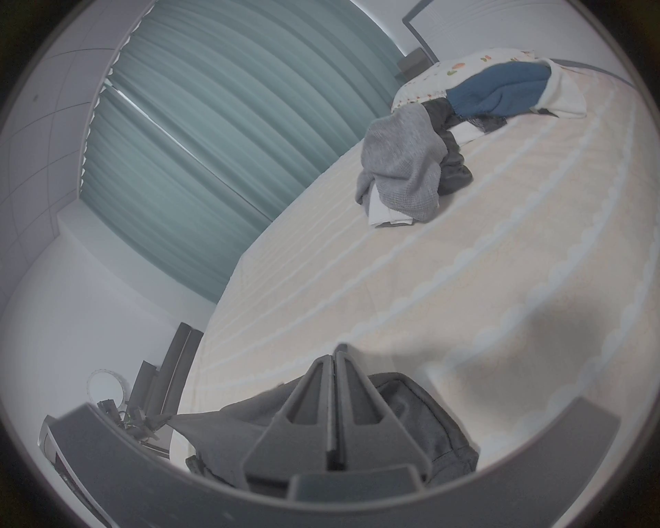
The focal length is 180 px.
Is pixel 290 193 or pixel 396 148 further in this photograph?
pixel 290 193

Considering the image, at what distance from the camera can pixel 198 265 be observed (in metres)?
1.87

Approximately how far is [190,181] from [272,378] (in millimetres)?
1833

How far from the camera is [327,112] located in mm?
1073

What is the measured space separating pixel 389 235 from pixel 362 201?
0.16 meters

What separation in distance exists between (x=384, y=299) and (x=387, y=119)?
0.927 feet

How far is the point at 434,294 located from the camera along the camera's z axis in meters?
0.16

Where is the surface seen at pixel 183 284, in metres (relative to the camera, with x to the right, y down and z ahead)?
(-2.008, 0.274, 2.014)

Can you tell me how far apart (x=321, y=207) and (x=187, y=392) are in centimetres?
98.4

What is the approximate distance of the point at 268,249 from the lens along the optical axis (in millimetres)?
828

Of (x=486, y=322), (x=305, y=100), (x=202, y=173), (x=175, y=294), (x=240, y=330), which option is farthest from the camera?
(x=175, y=294)

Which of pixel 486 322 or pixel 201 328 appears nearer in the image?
pixel 486 322

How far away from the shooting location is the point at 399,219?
0.800 ft

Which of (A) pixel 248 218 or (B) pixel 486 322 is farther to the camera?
(A) pixel 248 218

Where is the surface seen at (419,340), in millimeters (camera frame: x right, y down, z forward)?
(85, 72, 150)

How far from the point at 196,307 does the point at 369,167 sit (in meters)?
2.65

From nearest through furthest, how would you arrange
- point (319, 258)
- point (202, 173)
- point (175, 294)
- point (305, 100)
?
point (319, 258)
point (305, 100)
point (202, 173)
point (175, 294)

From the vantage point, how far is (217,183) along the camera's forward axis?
133.8 centimetres

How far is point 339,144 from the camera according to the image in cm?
122.2

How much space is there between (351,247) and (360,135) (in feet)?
4.28

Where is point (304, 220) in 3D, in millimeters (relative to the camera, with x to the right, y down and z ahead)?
(-99, -172, 684)

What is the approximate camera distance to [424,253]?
0.20 metres

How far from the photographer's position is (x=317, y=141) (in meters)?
1.20
